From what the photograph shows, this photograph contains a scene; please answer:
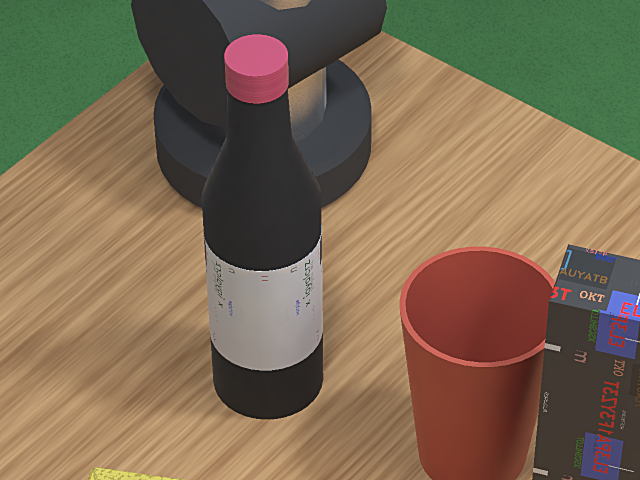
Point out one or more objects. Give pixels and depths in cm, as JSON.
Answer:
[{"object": "cup", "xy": [475, 325], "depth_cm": 117.1}]

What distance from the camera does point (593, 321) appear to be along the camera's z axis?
3.336ft

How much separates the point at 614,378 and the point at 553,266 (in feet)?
0.84

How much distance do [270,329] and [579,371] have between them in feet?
0.61

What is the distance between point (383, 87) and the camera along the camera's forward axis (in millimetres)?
1398

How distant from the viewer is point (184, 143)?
4.307 feet

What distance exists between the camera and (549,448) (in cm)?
108.8

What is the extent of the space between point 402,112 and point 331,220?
10.2 cm

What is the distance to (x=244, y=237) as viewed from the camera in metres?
1.11

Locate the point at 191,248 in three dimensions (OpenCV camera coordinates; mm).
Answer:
(-74, 5, 1302)

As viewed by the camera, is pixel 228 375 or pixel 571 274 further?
pixel 228 375

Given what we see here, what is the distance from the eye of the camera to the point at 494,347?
3.866ft

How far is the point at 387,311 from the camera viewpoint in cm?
126.7

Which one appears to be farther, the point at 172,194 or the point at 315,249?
the point at 172,194

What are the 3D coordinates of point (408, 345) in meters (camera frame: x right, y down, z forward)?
(0.043, 0.052, 1.113)

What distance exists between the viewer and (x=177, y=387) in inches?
48.38

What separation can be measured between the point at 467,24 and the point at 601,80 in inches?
7.63

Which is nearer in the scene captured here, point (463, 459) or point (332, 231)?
point (463, 459)
